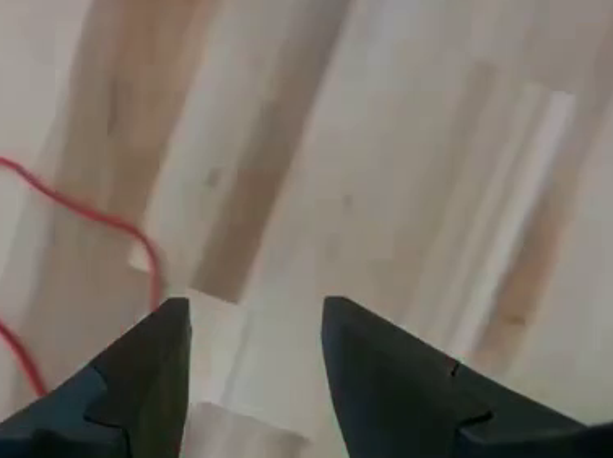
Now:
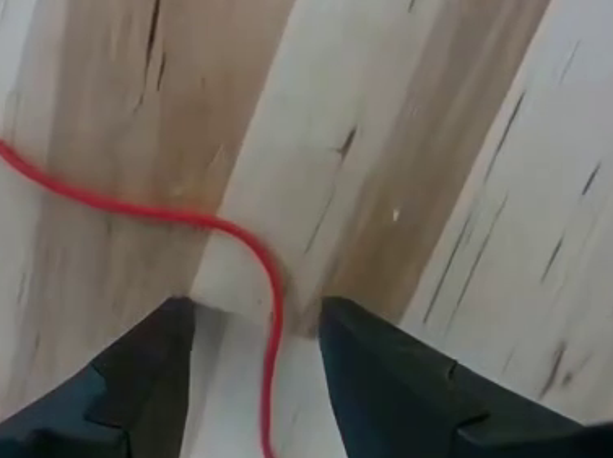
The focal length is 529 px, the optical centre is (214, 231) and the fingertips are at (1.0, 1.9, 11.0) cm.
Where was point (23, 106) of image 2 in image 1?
[44, 158]
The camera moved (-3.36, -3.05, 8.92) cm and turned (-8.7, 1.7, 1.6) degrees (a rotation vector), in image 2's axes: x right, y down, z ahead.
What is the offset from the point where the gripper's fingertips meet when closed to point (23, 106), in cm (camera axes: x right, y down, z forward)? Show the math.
Match in image 1: (44, 158)
Lens distortion: small
Corrected for the turn = (44, 158) rotated by (8.7, -1.7, -1.6) degrees = (17, 78)
Parallax in y = 78 - 106 = -28 px
Pixels from centre = 78 - 231 = -153 px
Depth = (focal length * move down - pixels from centre * move ahead) / parallax = (529 * (-3.05) - (-153) * 8.92) / (-28) = (-1613.45 - (-1364.76)) / (-28) = -248.69 / (-28) = 8.9 cm
Right of the camera = (x - centre x) * depth / focal length = (23 - 214) * 8.9 / 529 = -3.2 cm
Down from the camera = (y - centre y) * depth / focal length = (106 - 231) * 8.9 / 529 = -2.1 cm
Offset = (right, down, depth) - fingertips = (-3.2, -2.1, 8.9) - (1.0, 1.9, 11.0) = (-4.2, -4.0, -2.1) cm
Between the fingers? no
